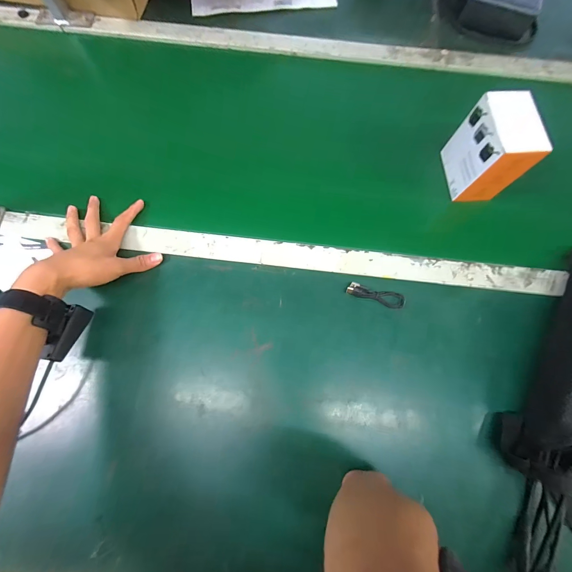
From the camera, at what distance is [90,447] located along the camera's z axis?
1.110 ft

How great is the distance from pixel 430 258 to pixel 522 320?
0.487 ft

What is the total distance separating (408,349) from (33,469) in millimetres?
480

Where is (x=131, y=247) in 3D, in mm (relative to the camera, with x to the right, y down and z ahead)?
(-226, -56, 407)

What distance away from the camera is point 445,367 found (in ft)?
1.21

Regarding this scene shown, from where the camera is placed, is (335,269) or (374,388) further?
(335,269)

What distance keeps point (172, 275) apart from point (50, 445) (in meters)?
0.25

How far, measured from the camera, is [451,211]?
51.4 cm

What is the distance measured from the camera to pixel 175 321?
1.238 feet

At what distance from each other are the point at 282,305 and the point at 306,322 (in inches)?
1.64

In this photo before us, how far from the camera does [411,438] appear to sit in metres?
0.35

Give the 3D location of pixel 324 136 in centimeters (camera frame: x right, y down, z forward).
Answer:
(8.2, -31.4, 57.9)

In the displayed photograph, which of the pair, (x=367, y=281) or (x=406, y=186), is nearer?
(x=367, y=281)

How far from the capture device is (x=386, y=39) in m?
0.55

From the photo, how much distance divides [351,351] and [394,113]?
0.47 meters

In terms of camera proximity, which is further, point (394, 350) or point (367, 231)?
point (367, 231)

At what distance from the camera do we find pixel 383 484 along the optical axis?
0.856 feet

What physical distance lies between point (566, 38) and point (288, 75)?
0.72 meters

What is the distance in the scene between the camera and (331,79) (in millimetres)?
542

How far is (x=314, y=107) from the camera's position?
1.849ft

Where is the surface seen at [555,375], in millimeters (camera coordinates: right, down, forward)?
(320, 106, 327)
